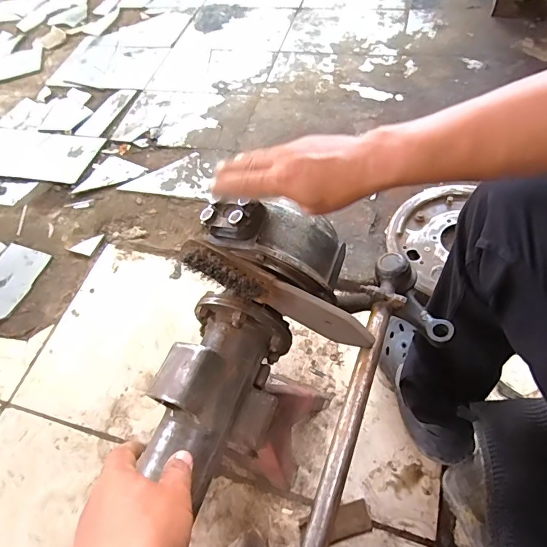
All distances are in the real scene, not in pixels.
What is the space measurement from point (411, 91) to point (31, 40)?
4.398 ft

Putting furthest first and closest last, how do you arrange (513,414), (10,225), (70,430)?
(10,225), (70,430), (513,414)

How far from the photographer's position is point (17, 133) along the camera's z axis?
3.877 ft

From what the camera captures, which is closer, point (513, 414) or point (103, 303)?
point (513, 414)

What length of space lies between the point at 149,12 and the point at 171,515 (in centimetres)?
173.7

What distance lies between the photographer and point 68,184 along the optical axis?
1.07m

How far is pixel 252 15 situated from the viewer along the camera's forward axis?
146.3cm

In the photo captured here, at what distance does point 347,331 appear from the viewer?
42.1 centimetres

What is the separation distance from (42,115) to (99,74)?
0.24 m

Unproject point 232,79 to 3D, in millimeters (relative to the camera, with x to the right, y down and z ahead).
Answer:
(-127, -605, 1269)

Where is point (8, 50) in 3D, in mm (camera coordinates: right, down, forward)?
(-924, -779, 1423)

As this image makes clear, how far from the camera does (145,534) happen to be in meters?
0.22

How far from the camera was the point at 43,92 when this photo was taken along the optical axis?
4.206 feet

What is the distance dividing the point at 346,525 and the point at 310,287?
407 millimetres

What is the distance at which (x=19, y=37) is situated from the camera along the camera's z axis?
1.46 meters

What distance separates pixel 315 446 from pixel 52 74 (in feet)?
4.59

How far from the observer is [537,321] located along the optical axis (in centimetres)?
38.7

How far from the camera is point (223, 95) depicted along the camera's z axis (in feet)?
4.03

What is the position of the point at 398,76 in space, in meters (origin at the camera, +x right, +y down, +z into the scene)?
(0.370, -0.584, 1.206)

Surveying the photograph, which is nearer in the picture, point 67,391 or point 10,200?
point 67,391

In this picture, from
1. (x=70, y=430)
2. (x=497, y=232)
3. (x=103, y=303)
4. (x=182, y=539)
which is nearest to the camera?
(x=182, y=539)

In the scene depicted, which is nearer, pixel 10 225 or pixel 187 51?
pixel 10 225

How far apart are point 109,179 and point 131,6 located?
2.999 feet
